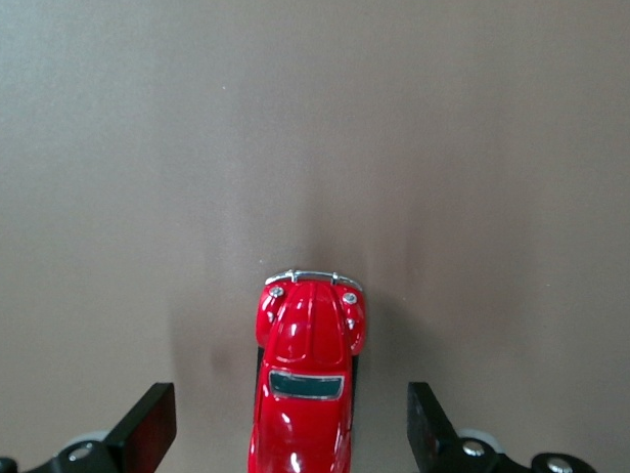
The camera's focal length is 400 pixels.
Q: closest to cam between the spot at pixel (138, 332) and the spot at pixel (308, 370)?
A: The spot at pixel (308, 370).
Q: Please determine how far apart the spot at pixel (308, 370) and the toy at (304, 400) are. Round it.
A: Around 1 cm.
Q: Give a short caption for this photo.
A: Red toy car between gripper jaws
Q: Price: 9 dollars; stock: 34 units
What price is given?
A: 9 dollars
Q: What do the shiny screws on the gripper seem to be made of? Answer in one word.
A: metal
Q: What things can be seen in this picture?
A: toy car, gripper fingers, plain surface
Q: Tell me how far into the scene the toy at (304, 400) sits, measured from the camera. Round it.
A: Around 14 cm.
